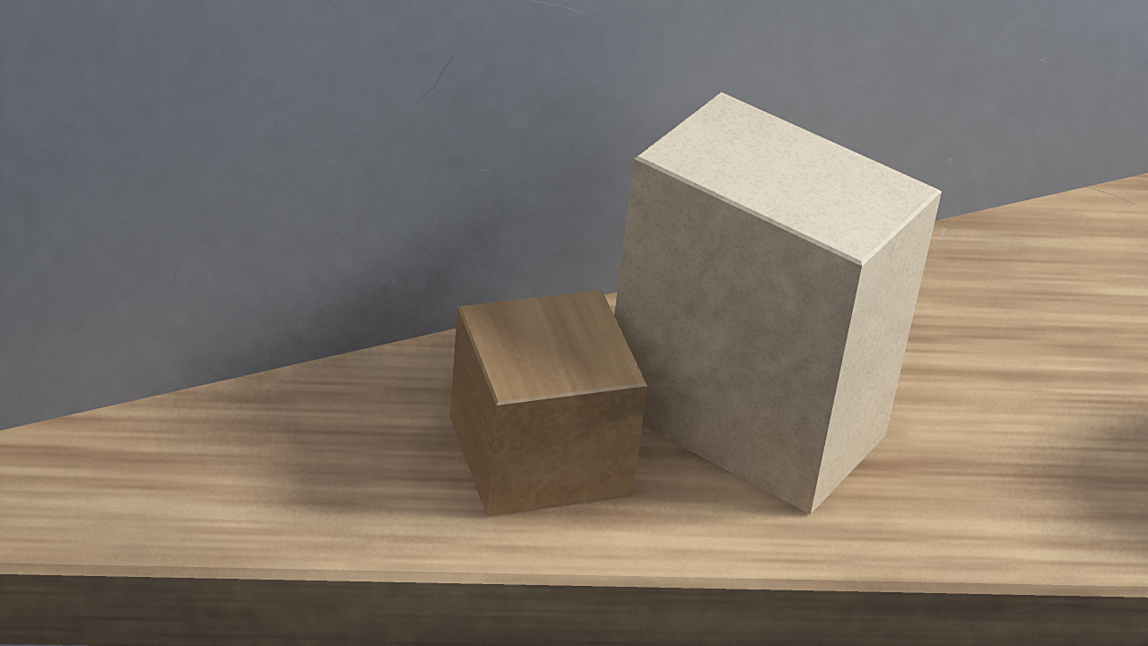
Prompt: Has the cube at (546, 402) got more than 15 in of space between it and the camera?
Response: Yes

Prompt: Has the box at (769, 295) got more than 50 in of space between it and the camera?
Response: No

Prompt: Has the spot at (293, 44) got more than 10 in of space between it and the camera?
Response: Yes

